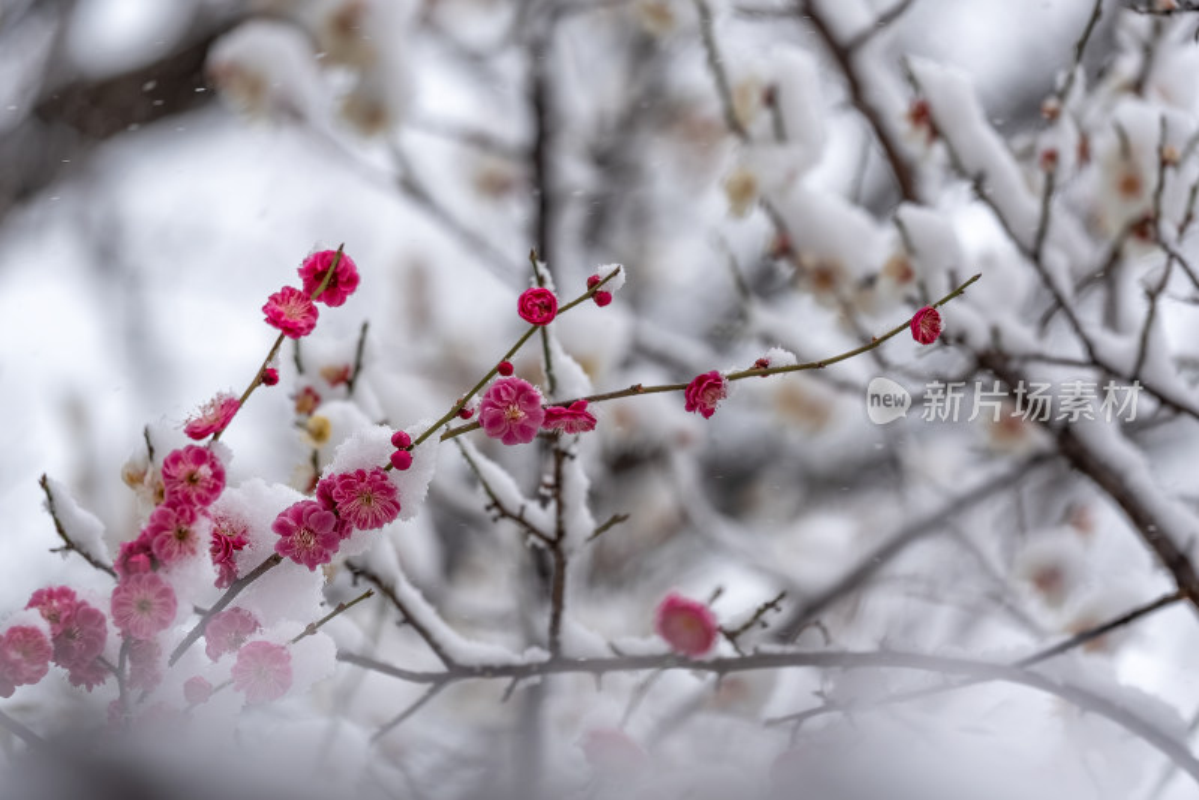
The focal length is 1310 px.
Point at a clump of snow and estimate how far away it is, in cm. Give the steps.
Position in the image: (267, 71)
Edge pixels: (215, 44), (321, 99)
Apparent span = √((321 - 215)² + (99 - 44)²) = 119 px
Actual span ≈ 5.7 cm
Distance from the camera = focal length × actual span / apparent span = 1310 × 5.7 / 119 = 62.7 cm
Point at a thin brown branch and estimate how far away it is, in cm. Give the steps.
Position in the image: (904, 543)
Edge pixels: (778, 629), (1045, 456)
Apparent span = √((1045 - 778)² + (629 - 456)²) = 318 px
Actual span ≈ 15.5 cm
Distance from the camera = focal length × actual span / apparent span = 1310 × 15.5 / 318 = 63.9 cm
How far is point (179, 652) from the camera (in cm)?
32.5
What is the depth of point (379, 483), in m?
0.316
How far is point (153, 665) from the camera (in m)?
0.321
